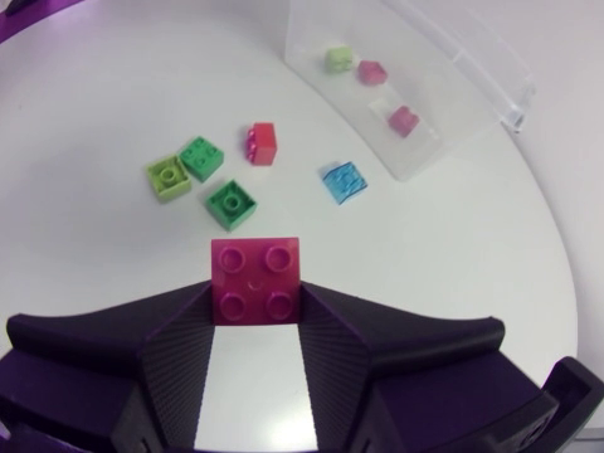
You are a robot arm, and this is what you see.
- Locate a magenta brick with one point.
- (256, 273)
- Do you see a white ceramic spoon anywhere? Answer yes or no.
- no
